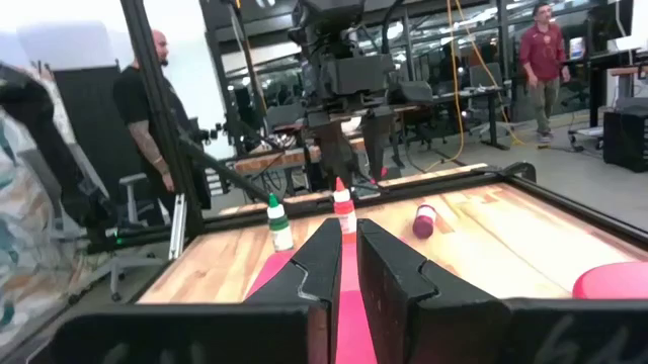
At what distance from the camera does the point at (580,74) appear in m? Close to 4.01 m.
Do you think the point at (513,220) or the point at (269,80) is closer to the camera? The point at (513,220) is closer to the camera.
Work out how far the point at (571,37) is from the camera's viewpoint. I need it in m. Roughly 3.81 m.
Depth reading at the point at (115,184) in m? About 3.04 m from the camera.
Has the point at (369,300) got more than 0.07 m of space between it and the camera? Return a boolean. true
Checking: how far is the point at (101,192) from my camera right now in m? That's 0.80 m.
